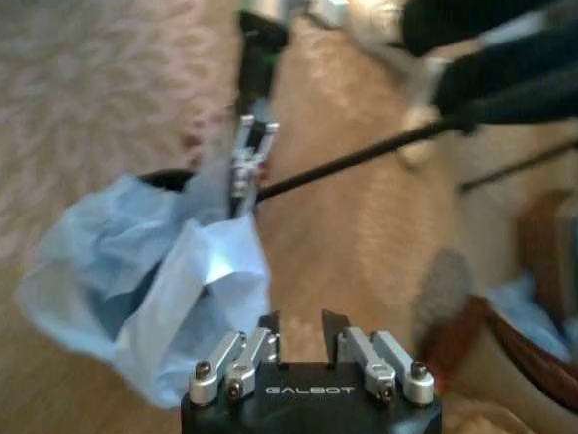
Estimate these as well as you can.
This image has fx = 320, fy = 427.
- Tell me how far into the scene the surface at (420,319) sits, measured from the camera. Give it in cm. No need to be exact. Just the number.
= 107
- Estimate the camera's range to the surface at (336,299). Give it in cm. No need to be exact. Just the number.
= 90
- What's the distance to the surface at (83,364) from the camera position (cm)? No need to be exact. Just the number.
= 59
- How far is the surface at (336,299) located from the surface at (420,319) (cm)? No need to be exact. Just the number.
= 36
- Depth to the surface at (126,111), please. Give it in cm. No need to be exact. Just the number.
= 61
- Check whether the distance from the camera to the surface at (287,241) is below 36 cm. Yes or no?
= no
